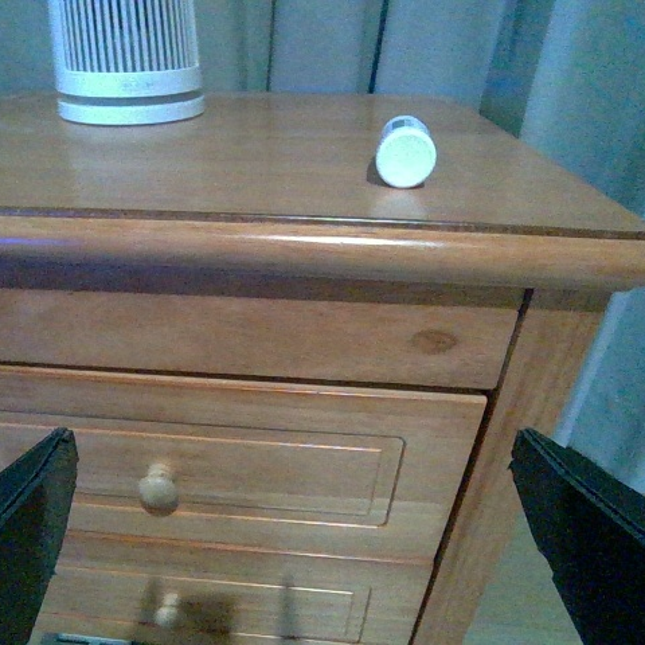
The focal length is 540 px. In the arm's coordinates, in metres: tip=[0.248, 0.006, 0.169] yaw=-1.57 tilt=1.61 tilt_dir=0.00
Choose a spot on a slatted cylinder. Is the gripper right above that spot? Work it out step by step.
Slatted cylinder: pixel (126, 59)
Spot straight below the gripper: (288, 504)
Error right in the picture: about -0.101 m
Error up in the picture: about 0.384 m
Picture right, in the arm's axes = (cos(yaw), sin(yaw)) = (cos(-1.57), sin(-1.57)) = (0.001, -1.000)
Picture up, in the arm's axes = (-sin(yaw), cos(yaw)) = (1.000, 0.001)
Move = error right * picture right + error up * picture up = -0.101 * (0.001, -1.000) + 0.384 * (1.000, 0.001) = (0.384, 0.101) m
New position = tip + move = (0.248, 0.006) + (0.384, 0.101) = (0.632, 0.107) m
Distance to move = sqrt(0.384^2 + 0.101^2) = 0.397 m
Lined up (within 0.02 m)? 0.397 >= 0.02, so no
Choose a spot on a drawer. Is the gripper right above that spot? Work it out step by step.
Drawer: pixel (168, 444)
Spot straight below the gripper: (288, 504)
Error right in the picture: about -0.058 m
Error up in the picture: about 0.172 m
Picture right, in the arm's axes = (cos(yaw), sin(yaw)) = (cos(-1.57), sin(-1.57)) = (0.001, -1.000)
Picture up, in the arm's axes = (-sin(yaw), cos(yaw)) = (1.000, 0.001)
Move = error right * picture right + error up * picture up = -0.058 * (0.001, -1.000) + 0.172 * (1.000, 0.001) = (0.172, 0.058) m
New position = tip + move = (0.248, 0.006) + (0.172, 0.058) = (0.420, 0.064) m
Distance to move = sqrt(0.172^2 + 0.058^2) = 0.182 m
Lined up (within 0.02 m)? 0.182 >= 0.02, so no
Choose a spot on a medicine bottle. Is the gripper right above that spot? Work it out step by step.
Medicine bottle: pixel (406, 151)
Spot straight below the gripper: (288, 504)
Error right in the picture: about 0.073 m
Error up in the picture: about 0.202 m
Picture right, in the arm's axes = (cos(yaw), sin(yaw)) = (cos(-1.57), sin(-1.57)) = (0.001, -1.000)
Picture up, in the arm's axes = (-sin(yaw), cos(yaw)) = (1.000, 0.001)
Move = error right * picture right + error up * picture up = 0.073 * (0.001, -1.000) + 0.202 * (1.000, 0.001) = (0.202, -0.073) m
New position = tip + move = (0.248, 0.006) + (0.202, -0.073) = (0.450, -0.067) m
Distance to move = sqrt(0.202^2 + (-0.073)^2) = 0.215 m
Lined up (within 0.02 m)? 0.215 >= 0.02, so no
